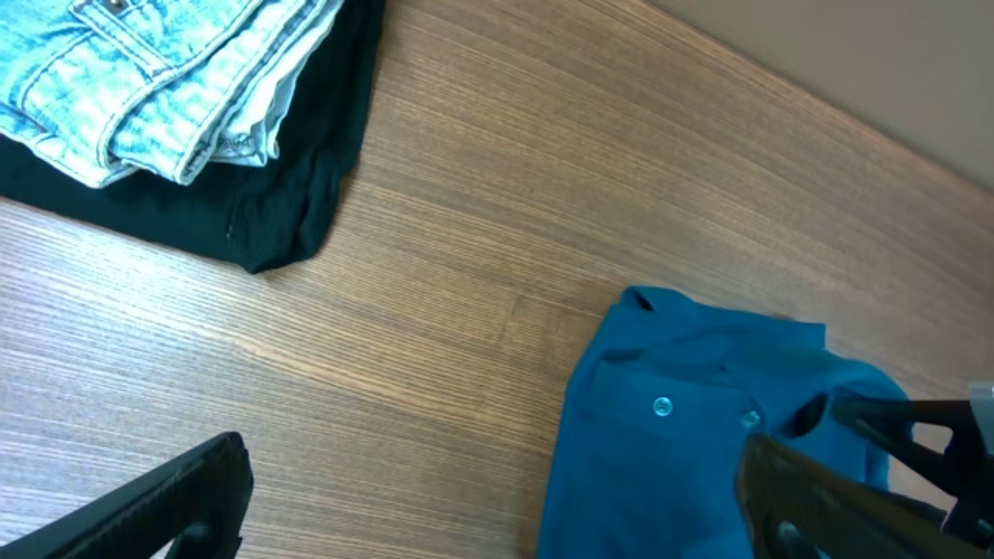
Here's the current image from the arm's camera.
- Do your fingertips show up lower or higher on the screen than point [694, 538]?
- The fingertips are higher in the 2D image.
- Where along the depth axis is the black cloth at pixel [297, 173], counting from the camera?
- Close to 30.9 cm.
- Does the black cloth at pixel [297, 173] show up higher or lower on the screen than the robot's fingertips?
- In the 2D image, the black cloth at pixel [297, 173] appears higher than the robot's fingertips.
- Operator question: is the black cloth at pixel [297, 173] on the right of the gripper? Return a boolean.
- false
